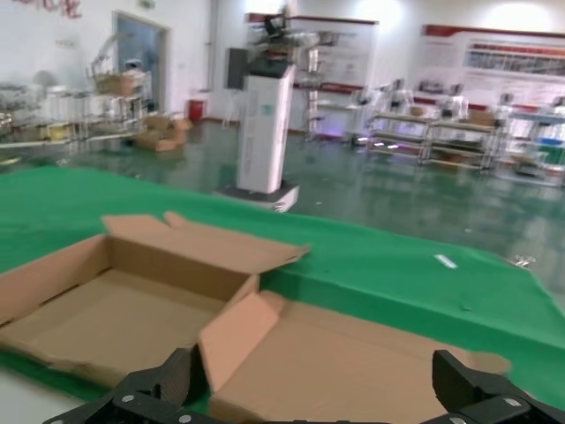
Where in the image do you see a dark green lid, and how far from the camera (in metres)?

no dark green lid in this image

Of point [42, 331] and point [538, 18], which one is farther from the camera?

point [538, 18]

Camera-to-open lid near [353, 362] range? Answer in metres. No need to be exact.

0.4

